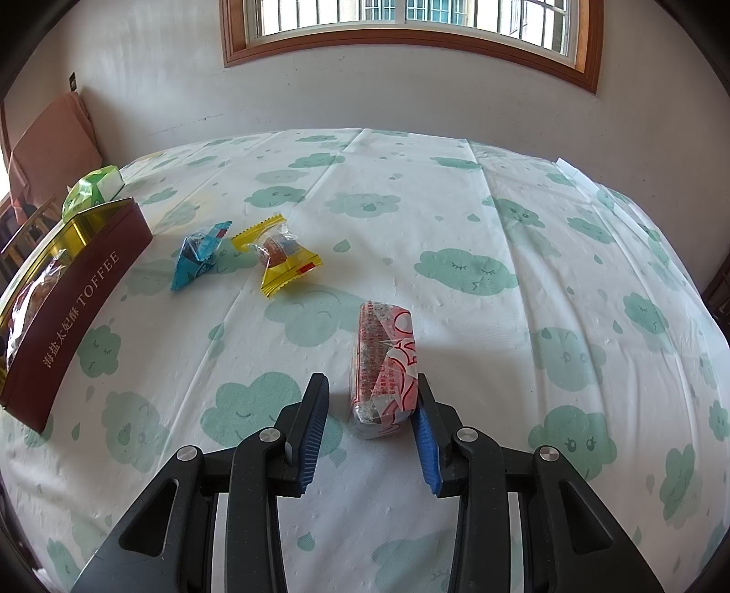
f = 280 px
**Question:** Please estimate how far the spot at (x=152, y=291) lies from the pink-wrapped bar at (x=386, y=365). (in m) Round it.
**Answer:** 0.19m

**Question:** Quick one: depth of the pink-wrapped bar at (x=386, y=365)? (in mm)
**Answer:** 103mm

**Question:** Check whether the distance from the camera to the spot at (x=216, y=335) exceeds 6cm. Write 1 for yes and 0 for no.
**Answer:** 1

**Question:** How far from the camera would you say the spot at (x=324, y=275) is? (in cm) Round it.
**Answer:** 18cm

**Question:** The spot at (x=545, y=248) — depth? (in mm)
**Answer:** 201mm

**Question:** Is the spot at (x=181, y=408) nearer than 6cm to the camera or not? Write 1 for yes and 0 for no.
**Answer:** 0

